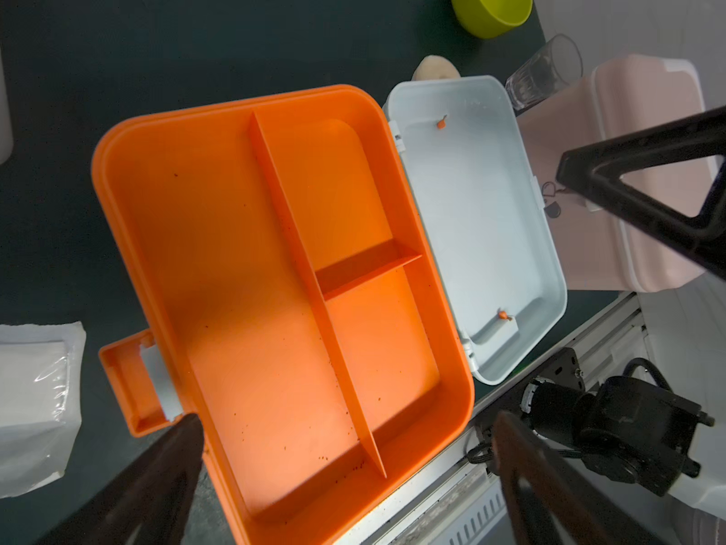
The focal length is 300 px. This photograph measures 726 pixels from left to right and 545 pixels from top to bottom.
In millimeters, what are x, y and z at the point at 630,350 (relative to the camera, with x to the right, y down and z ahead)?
(429, 118, 517)

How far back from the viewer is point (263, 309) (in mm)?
168

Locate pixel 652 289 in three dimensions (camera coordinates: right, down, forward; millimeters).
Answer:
(271, 14, 300)

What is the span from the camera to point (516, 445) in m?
0.088

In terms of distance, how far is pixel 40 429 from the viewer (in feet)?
0.654

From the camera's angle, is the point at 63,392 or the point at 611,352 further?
the point at 611,352

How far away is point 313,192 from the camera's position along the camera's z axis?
183 millimetres

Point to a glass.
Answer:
(538, 71)

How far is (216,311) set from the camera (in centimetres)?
15.6

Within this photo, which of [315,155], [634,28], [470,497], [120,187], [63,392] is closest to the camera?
[120,187]

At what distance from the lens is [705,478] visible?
269 mm

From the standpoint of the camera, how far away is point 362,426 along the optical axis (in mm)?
179

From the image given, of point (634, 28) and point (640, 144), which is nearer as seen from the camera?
point (640, 144)

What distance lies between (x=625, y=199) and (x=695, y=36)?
47.0cm

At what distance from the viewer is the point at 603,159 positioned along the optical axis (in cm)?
15.0

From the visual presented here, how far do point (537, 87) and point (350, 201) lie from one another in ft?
1.206

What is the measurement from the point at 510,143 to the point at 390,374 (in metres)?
0.230

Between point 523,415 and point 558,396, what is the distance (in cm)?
4.7
